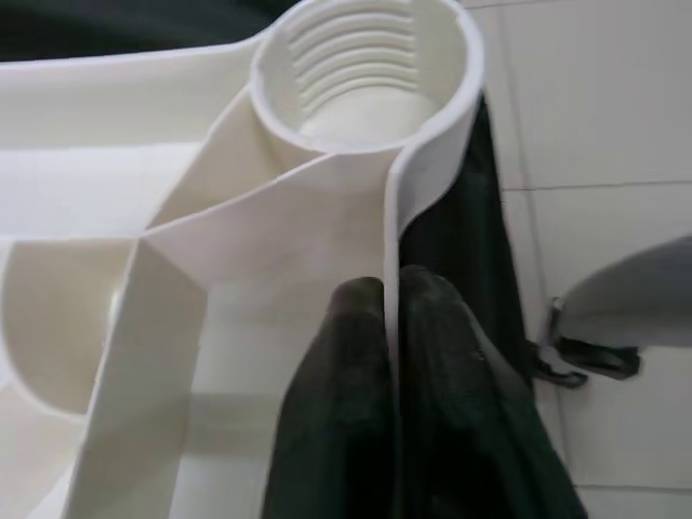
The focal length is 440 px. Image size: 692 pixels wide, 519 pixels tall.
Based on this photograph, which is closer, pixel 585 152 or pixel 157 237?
pixel 157 237

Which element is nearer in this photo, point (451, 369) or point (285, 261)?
point (451, 369)

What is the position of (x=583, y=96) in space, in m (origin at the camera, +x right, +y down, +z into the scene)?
(0.483, -0.335, 0.905)

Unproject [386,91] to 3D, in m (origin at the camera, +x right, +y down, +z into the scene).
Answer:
(0.011, -0.049, 0.130)

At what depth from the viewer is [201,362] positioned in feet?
0.39

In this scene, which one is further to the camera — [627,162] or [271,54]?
[627,162]

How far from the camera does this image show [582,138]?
875 mm

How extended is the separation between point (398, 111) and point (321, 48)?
0.090ft

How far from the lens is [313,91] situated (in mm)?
127

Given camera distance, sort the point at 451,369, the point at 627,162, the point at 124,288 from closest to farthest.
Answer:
1. the point at 451,369
2. the point at 124,288
3. the point at 627,162

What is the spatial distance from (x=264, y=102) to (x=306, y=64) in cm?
2.4

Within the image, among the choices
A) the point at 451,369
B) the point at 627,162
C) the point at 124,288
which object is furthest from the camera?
the point at 627,162

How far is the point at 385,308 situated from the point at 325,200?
0.04 m

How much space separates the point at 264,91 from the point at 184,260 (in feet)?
0.15

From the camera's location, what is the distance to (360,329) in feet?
0.23

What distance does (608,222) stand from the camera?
0.82m

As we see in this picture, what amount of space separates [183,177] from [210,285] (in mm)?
30

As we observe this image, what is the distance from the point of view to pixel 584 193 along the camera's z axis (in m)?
0.84

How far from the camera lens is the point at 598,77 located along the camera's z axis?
35.94 inches

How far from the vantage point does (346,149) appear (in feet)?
0.29

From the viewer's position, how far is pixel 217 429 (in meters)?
0.12

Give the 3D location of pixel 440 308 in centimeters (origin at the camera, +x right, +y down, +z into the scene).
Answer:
(1.4, 0.7, 6.7)

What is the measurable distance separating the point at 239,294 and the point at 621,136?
3.165 feet
